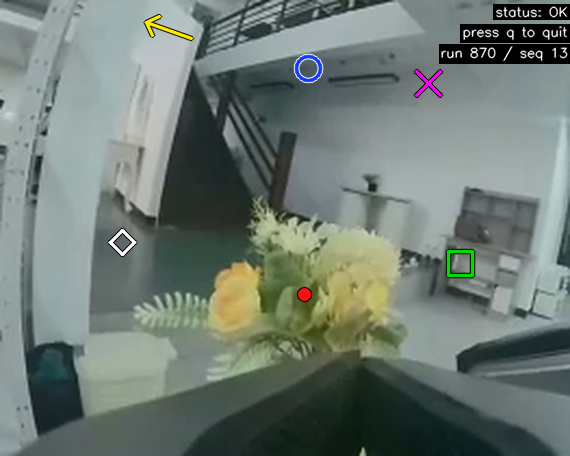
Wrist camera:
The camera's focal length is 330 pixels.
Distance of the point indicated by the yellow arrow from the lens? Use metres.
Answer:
4.62
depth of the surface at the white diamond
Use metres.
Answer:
2.63
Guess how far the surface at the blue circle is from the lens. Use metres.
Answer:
5.21
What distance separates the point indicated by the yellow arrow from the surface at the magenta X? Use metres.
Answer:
4.47
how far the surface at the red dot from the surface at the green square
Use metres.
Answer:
3.83
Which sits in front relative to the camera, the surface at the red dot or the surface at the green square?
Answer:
surface at the red dot
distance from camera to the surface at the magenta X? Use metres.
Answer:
3.80
